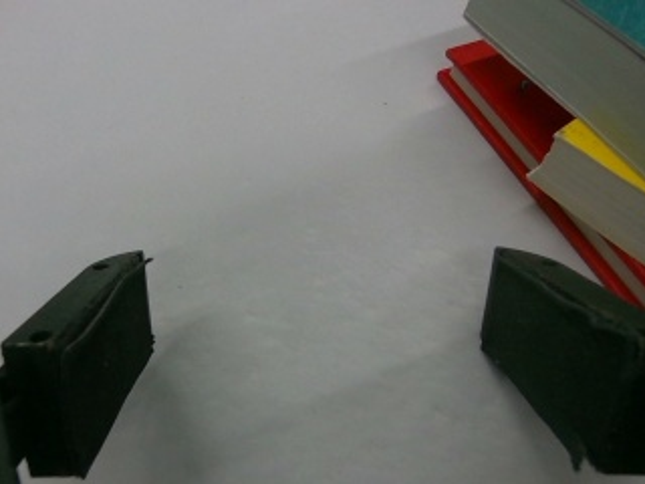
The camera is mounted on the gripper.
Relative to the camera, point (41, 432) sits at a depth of 5.8 cm.
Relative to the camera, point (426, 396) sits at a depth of 9.8 cm.
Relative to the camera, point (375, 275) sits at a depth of 11.3 cm.
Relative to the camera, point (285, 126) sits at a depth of 14.1 cm.
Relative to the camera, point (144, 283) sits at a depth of 8.4 cm.
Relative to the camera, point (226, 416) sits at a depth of 9.6 cm.
